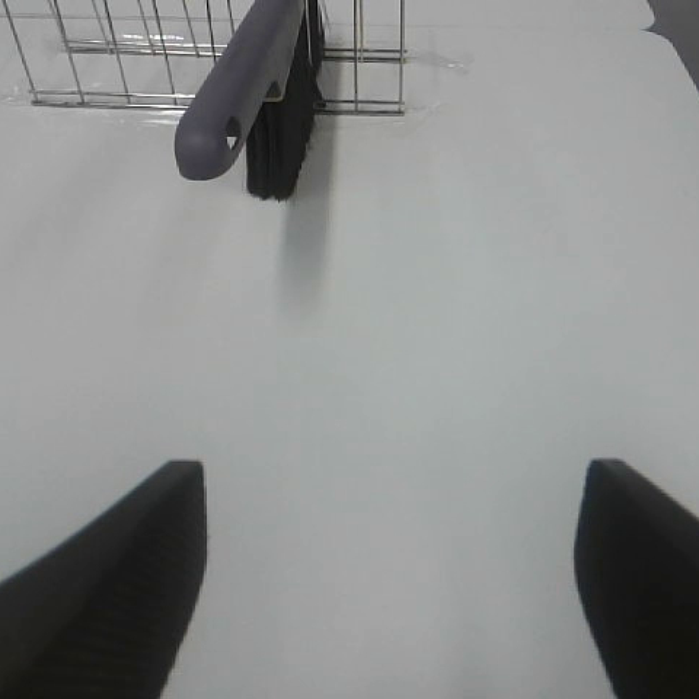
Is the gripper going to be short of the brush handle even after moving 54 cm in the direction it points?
no
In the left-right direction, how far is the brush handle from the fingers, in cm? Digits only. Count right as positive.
-6.7
